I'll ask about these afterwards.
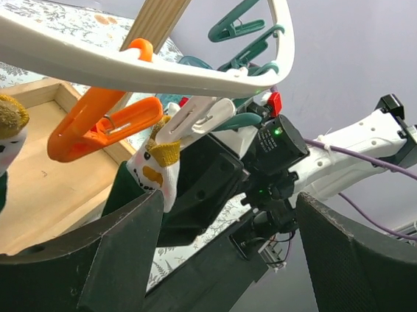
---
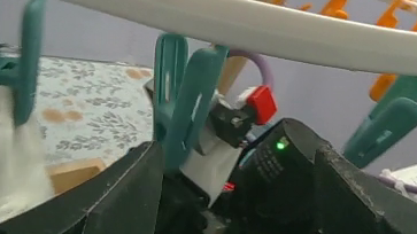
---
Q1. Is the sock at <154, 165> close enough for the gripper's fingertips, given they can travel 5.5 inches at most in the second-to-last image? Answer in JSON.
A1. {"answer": true}

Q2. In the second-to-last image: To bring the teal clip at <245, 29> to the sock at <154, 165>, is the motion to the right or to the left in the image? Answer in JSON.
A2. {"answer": "left"}

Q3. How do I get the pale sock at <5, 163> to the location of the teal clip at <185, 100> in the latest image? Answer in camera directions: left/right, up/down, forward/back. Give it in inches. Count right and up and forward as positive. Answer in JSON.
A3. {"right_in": 2.4, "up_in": 0.9, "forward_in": 2.3}

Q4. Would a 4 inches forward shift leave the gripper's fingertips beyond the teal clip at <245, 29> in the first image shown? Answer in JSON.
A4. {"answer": false}

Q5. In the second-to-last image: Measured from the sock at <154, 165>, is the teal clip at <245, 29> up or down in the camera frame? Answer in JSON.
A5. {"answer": "up"}

